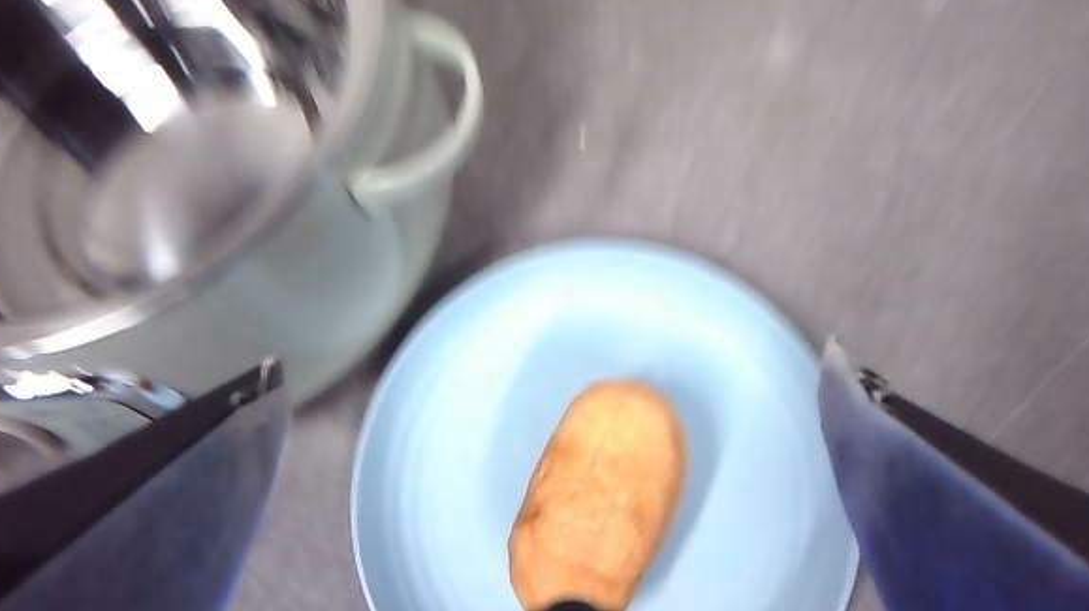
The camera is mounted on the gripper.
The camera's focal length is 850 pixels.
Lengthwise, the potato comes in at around 81 millimeters.
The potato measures 52 millimeters across.
